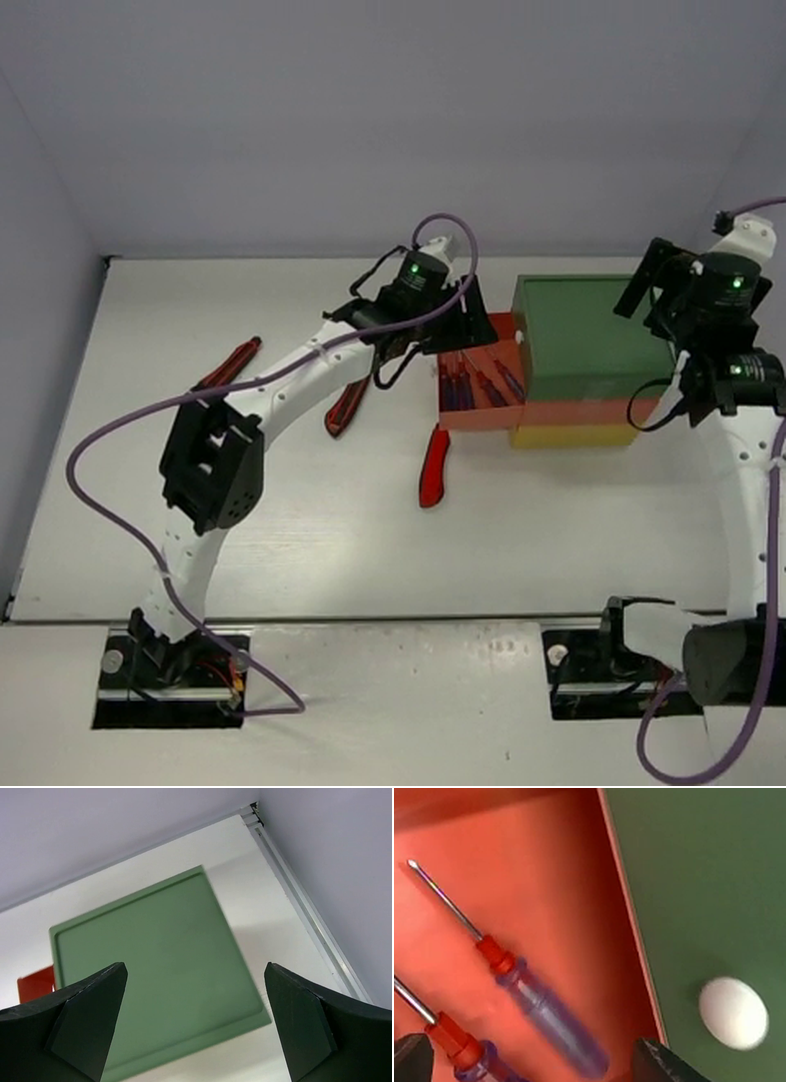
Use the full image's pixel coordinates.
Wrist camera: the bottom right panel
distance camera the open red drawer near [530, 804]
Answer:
24.1 cm.
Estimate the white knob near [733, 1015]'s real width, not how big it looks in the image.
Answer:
2.3 cm.
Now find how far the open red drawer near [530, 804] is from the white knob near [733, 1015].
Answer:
13.4 cm.
